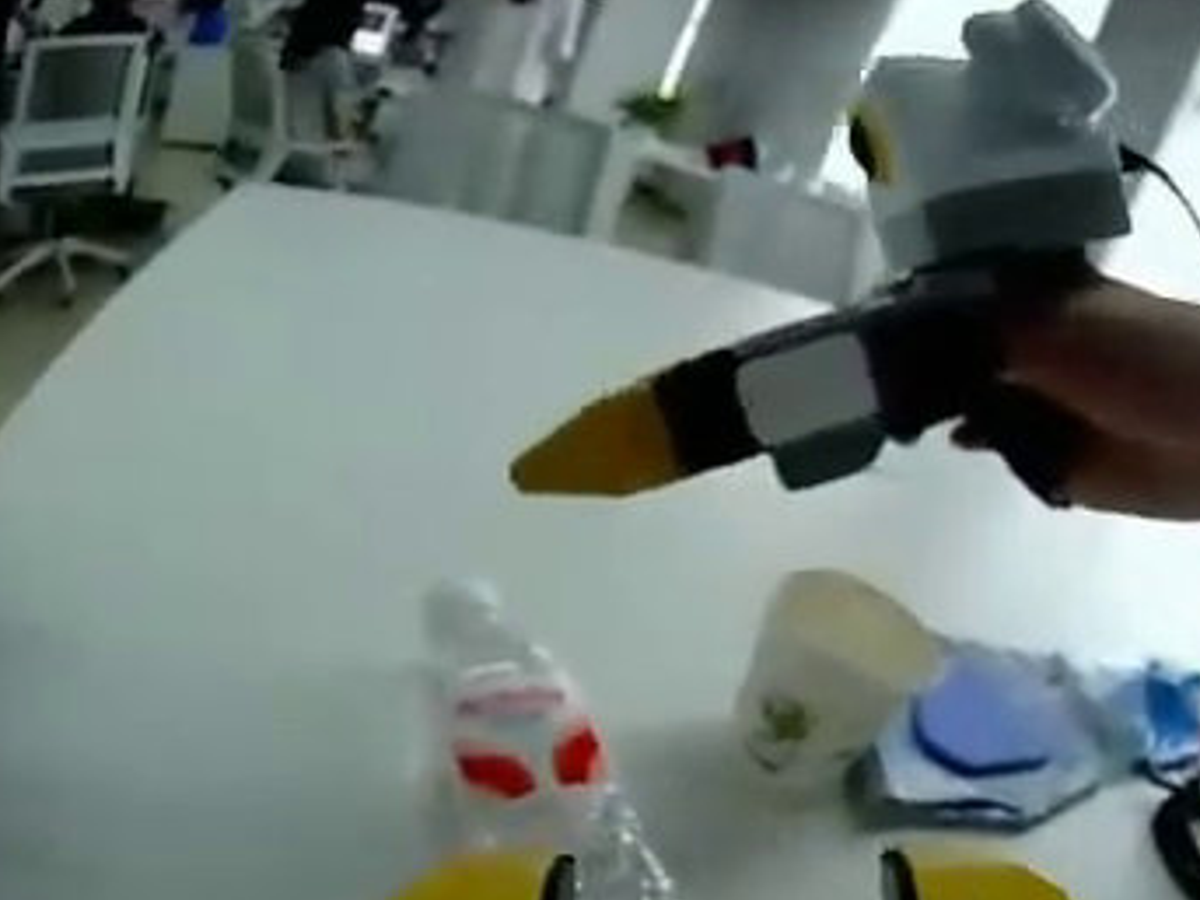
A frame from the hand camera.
Prompt: Need depth of the white bench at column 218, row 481 from the camera. Answer in cm.
Response: Roughly 32.9 cm

Prompt: Do you know how wide the pale paper cup is, in cm?
Response: Roughly 8.6 cm

